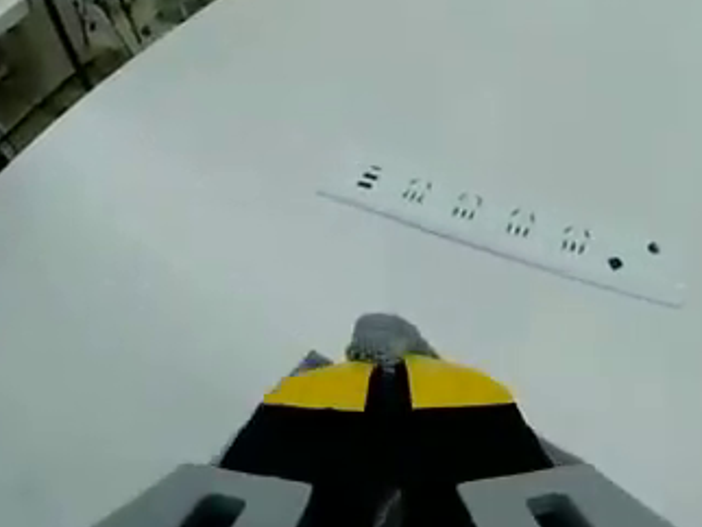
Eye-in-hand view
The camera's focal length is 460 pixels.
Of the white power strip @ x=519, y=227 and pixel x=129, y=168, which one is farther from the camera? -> pixel x=129, y=168
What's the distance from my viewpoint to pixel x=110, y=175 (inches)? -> 17.7 inches
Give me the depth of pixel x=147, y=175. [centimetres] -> 43.4 centimetres
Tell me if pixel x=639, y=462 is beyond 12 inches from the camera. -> no
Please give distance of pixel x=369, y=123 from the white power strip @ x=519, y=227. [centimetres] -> 17.8 centimetres
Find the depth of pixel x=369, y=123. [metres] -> 0.415 metres
